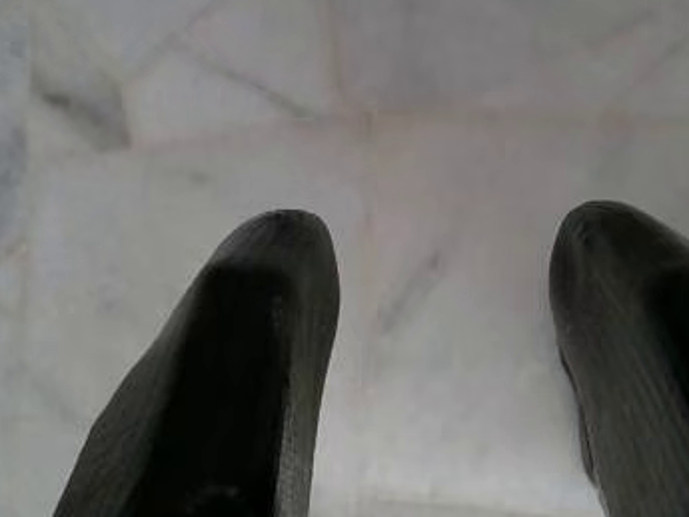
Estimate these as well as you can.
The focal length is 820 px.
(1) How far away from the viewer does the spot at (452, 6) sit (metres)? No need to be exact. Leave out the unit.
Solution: 0.69
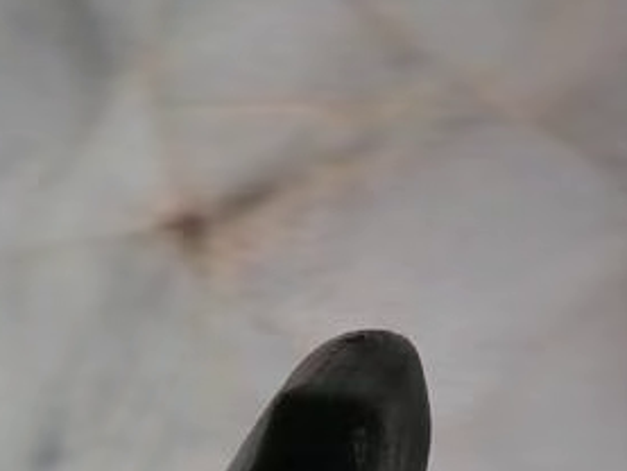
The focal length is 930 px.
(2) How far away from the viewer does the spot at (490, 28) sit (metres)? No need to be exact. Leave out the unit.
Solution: 0.78
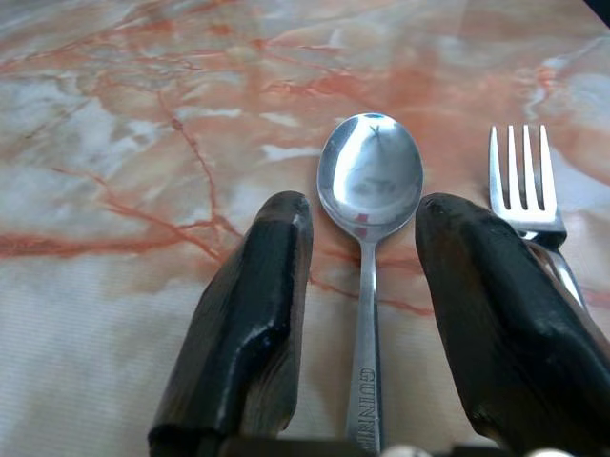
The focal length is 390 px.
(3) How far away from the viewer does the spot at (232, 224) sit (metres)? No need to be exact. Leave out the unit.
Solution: 0.15
